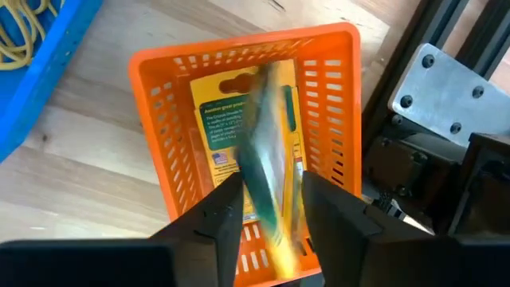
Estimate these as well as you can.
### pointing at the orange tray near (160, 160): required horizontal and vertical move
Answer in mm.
Left 58 mm, up 1 mm

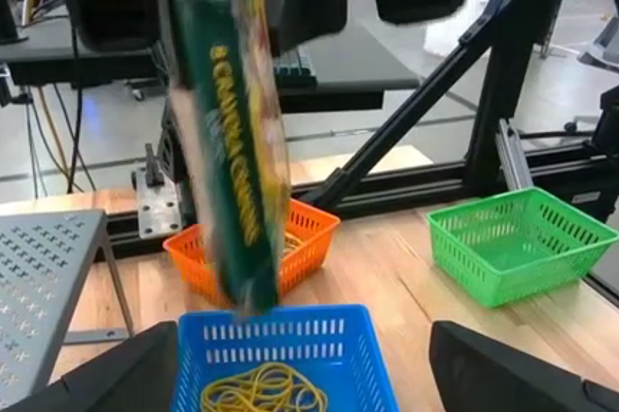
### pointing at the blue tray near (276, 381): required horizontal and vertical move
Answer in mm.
Left 2 mm, down 169 mm

